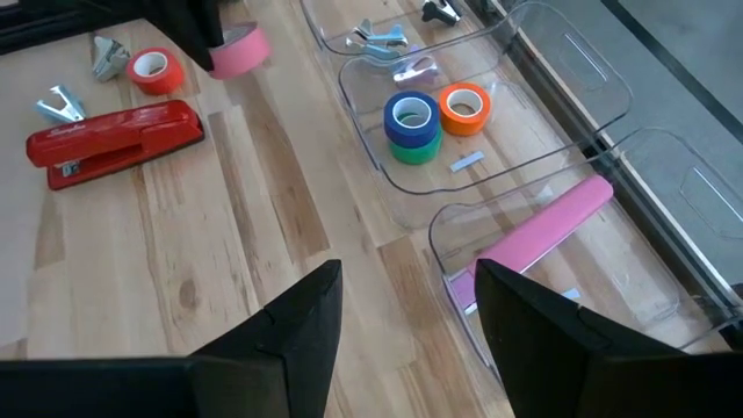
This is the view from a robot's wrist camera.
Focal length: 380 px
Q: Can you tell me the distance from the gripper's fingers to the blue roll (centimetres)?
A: approx. 31.5cm
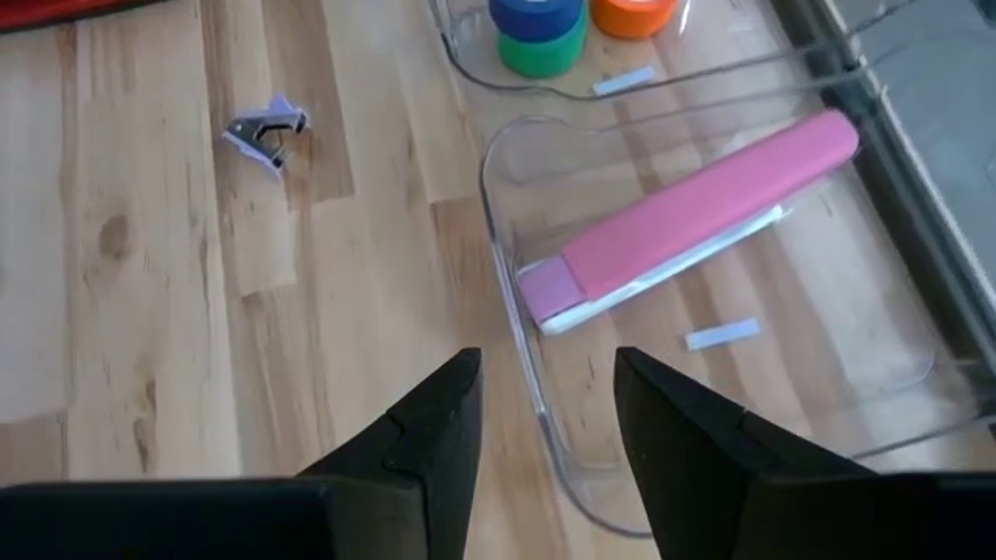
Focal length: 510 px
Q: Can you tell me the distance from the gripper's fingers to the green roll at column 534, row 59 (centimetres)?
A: approx. 27.8cm
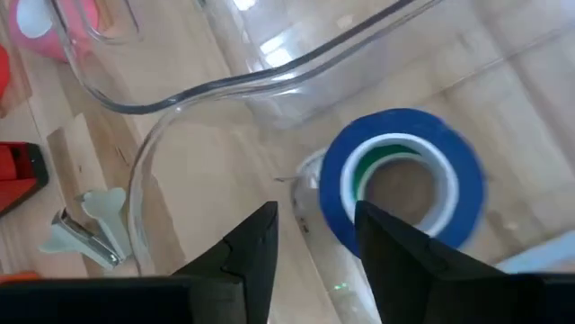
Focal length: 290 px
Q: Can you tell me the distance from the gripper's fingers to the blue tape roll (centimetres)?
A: approx. 5.0cm
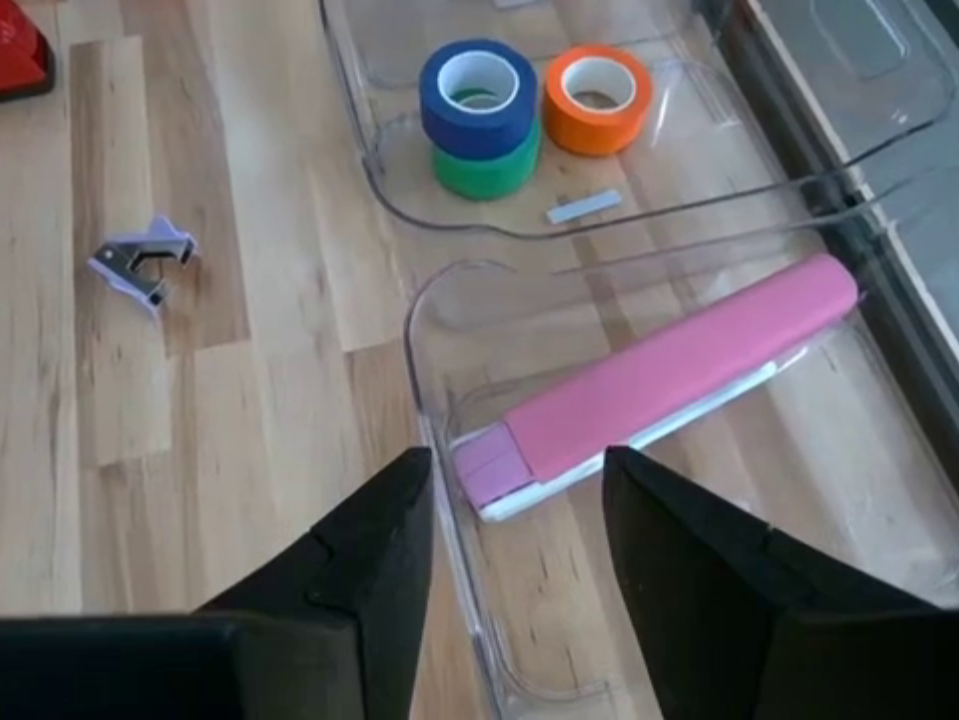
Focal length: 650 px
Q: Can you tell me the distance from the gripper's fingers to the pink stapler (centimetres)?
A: approx. 15.7cm
